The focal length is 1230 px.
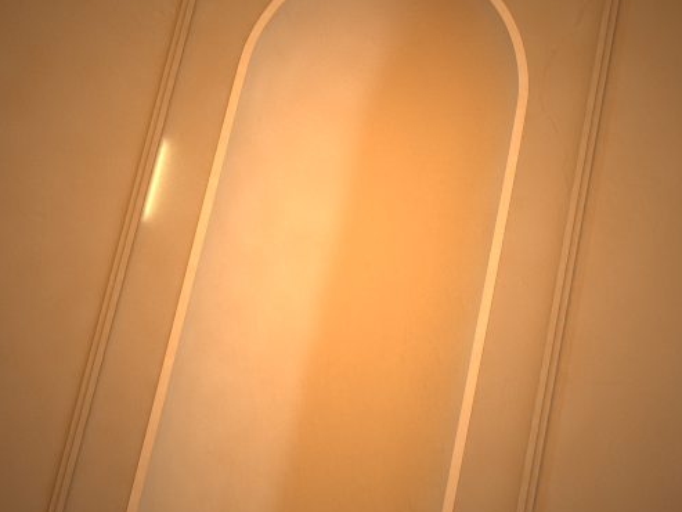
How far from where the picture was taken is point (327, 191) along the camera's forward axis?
4.38m

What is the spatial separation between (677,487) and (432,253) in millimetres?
1224

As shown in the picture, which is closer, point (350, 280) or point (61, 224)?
point (61, 224)

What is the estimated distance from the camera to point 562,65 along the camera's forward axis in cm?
392

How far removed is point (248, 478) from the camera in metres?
4.12

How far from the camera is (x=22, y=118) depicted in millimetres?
3924

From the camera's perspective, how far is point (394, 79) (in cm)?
445

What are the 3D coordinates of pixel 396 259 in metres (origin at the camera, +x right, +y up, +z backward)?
(0.19, -0.01, -4.31)

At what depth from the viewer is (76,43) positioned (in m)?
4.01

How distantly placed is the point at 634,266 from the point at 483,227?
0.59 m

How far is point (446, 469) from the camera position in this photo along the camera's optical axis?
12.5ft

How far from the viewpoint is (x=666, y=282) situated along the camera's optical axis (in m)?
3.60

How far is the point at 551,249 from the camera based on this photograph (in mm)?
3754

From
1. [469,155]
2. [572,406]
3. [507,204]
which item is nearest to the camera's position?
[572,406]

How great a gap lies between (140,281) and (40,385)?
1.45ft

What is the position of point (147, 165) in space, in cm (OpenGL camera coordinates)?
(-62, 29, -393)

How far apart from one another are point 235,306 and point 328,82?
90 cm

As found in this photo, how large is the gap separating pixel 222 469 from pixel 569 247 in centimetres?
136

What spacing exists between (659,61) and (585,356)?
3.15 feet

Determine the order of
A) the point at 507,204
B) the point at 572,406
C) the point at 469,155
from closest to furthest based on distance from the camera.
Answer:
the point at 572,406 → the point at 507,204 → the point at 469,155

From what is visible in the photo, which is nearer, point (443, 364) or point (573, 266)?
point (573, 266)

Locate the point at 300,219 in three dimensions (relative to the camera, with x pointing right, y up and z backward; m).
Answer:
(-0.14, 0.13, -4.33)

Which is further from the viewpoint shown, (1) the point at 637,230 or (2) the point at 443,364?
(2) the point at 443,364
